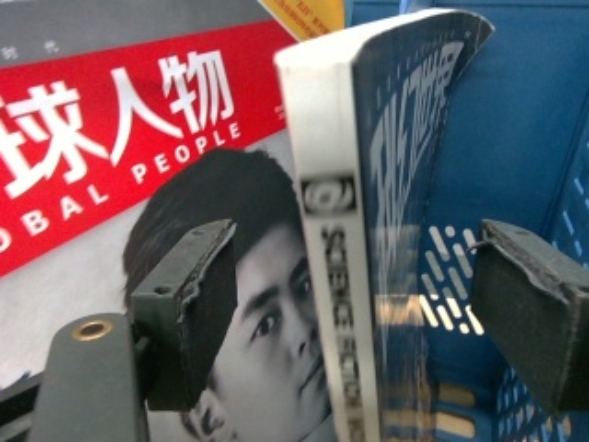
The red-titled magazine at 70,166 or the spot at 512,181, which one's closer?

From the camera's viewpoint, the closer of the spot at 512,181 and the red-titled magazine at 70,166 is the red-titled magazine at 70,166.

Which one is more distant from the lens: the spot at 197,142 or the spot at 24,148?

Comparing the spot at 24,148 and the spot at 197,142, the more distant object is the spot at 197,142.

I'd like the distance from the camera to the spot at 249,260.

Measured from the camera, the spot at 249,260 is 18.0 centimeters away.

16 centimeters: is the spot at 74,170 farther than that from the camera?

Nope

